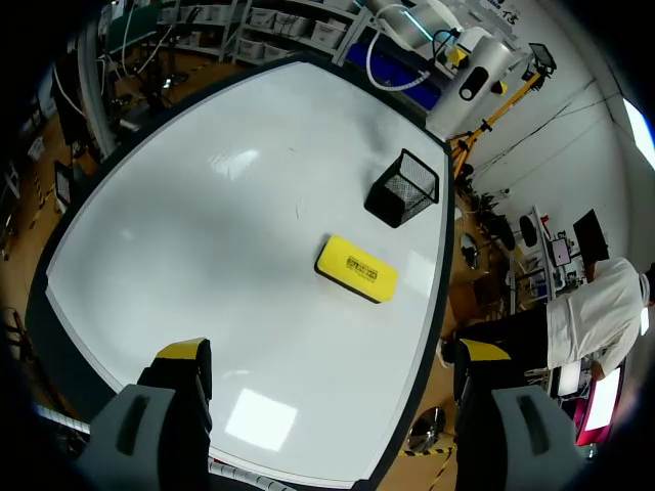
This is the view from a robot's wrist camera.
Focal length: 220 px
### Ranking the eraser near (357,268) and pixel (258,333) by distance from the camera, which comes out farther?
That would be the eraser near (357,268).

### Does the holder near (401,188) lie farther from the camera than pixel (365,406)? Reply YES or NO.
YES

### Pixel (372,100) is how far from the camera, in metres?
The depth is 0.538 m.

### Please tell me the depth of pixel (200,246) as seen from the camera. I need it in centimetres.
22.8 cm from the camera.

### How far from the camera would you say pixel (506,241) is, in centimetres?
About 145.1 cm from the camera.

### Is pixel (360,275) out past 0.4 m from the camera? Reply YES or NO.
NO

